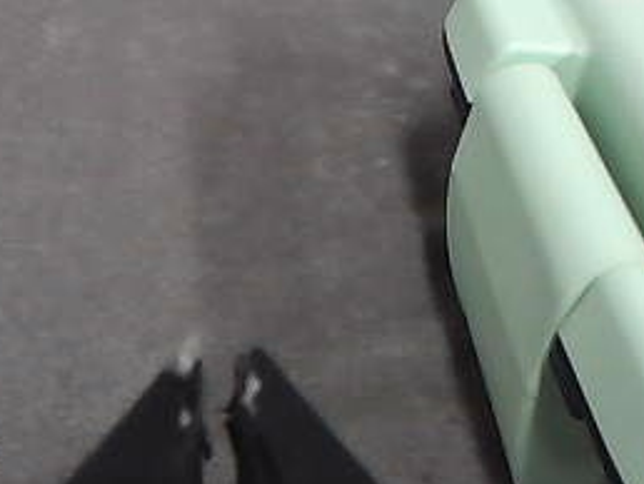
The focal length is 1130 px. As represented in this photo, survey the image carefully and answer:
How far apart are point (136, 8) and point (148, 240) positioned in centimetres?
13.6

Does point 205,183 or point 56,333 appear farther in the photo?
point 205,183

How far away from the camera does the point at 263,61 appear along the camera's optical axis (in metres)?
0.404

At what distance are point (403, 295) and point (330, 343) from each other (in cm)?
3.0

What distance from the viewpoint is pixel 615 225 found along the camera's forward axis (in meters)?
0.233

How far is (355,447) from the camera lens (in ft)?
0.901

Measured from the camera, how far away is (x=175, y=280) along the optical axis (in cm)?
30.7

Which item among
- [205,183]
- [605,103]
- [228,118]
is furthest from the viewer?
[228,118]

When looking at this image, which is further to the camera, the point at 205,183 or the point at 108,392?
the point at 205,183

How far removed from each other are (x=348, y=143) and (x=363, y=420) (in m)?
0.118

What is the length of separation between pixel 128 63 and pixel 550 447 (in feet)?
0.679

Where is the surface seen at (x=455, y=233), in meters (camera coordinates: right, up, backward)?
(0.035, 0.003, -0.305)

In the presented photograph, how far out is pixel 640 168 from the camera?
0.816ft

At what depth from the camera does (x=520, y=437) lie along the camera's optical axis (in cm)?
25.6

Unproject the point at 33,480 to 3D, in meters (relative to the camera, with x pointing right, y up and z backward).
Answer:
(-0.063, -0.052, -0.250)

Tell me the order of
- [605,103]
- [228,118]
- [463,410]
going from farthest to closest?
[228,118] → [463,410] → [605,103]

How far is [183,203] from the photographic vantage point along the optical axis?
0.333 metres

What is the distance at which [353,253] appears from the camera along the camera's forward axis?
1.078ft

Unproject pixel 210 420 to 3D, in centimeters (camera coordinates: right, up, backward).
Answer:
(-2.7, -4.2, -27.4)

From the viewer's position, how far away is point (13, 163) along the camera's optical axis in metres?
0.334

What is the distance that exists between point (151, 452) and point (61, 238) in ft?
0.731

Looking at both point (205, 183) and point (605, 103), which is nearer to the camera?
point (605, 103)

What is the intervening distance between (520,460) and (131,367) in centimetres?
9.3
